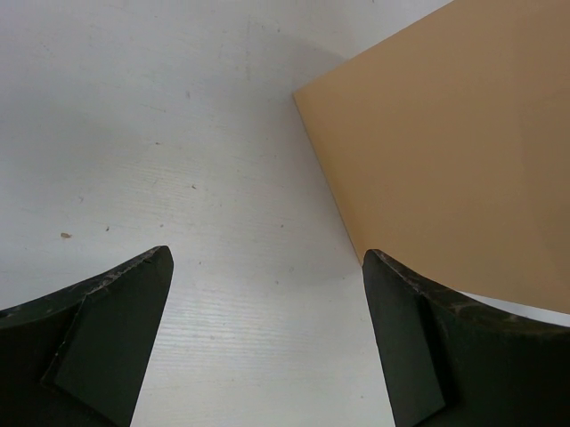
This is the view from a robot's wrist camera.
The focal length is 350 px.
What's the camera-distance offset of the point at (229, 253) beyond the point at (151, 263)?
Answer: 19.5 cm
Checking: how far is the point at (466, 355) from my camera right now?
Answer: 6.6 cm
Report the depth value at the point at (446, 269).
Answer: 28.5 cm
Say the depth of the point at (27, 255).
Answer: 25.2 cm
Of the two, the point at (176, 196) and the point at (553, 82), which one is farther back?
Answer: the point at (176, 196)
